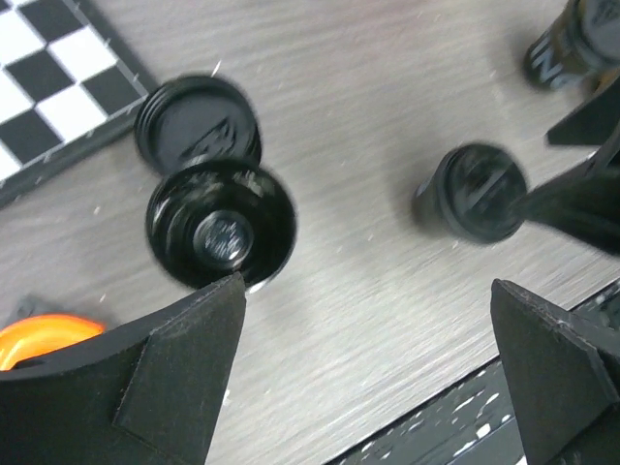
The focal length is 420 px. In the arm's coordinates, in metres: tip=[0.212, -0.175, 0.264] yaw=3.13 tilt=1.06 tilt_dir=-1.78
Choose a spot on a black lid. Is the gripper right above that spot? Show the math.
Black lid: pixel (614, 38)
Where the gripper would land: (283, 295)
Error right in the picture ≈ 0.311 m
Error up in the picture ≈ 0.257 m
Picture right, in the arm's axes = (cos(yaw), sin(yaw)) = (cos(3.13), sin(3.13)) = (-1.000, 0.012)
Picture up, in the arm's axes = (-sin(yaw), cos(yaw)) = (-0.012, -1.000)
Move = error right × picture right + error up × picture up = 0.311 × (-1.000, 0.012) + 0.257 × (-0.012, -1.000) = (-0.314, -0.253) m
Target = tip + move = (0.212, -0.175) + (-0.314, -0.253) = (-0.102, -0.428) m
Distance to move = √((-0.314)² + (-0.253)²) = 0.403 m
Lined up (within 0.02 m)? 0.403 ≥ 0.02, so no
